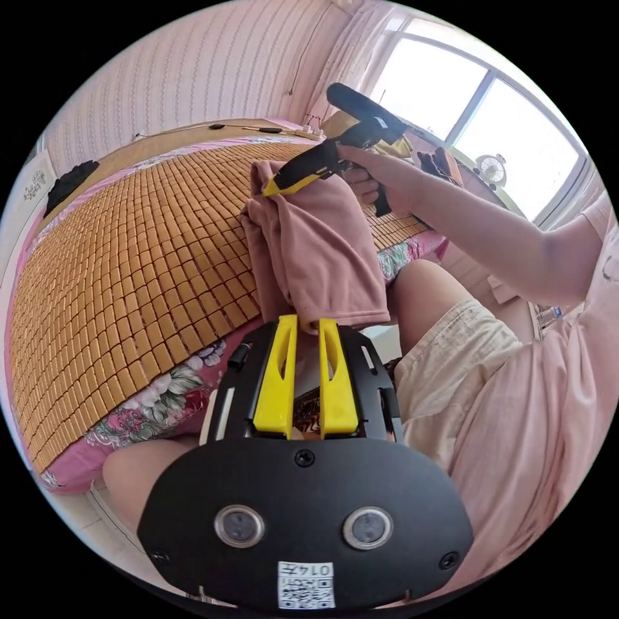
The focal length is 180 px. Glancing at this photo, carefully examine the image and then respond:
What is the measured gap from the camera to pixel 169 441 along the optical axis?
20.7 centimetres

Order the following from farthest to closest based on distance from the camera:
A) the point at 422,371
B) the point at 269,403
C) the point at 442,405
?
the point at 422,371 → the point at 442,405 → the point at 269,403

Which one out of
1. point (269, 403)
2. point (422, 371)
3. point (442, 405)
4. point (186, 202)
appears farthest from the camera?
point (186, 202)

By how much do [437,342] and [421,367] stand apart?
2.16 inches

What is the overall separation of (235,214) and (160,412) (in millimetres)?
448

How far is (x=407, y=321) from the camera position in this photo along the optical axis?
0.39m

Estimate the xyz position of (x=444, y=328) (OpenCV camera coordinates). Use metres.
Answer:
(0.242, 0.023, 0.282)

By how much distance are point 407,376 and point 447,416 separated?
0.328ft

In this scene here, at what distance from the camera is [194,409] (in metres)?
0.23

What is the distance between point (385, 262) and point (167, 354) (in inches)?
21.13

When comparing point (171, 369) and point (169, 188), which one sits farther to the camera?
point (169, 188)

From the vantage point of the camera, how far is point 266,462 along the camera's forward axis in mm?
44

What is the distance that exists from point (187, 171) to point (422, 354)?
2.992 feet

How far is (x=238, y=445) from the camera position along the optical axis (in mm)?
47

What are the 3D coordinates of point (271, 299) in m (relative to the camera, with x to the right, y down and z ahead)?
(-0.066, -0.026, 0.288)

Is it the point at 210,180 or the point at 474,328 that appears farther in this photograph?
the point at 210,180

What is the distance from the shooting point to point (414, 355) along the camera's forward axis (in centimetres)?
29.4

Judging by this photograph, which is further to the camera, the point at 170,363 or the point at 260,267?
the point at 260,267

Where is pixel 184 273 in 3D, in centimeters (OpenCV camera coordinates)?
(-24.2, -8.0, 29.1)

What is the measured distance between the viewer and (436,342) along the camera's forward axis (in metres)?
0.28

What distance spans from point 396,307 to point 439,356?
23.2 cm

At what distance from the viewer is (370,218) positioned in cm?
55.0

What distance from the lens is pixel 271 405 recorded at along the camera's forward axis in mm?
67
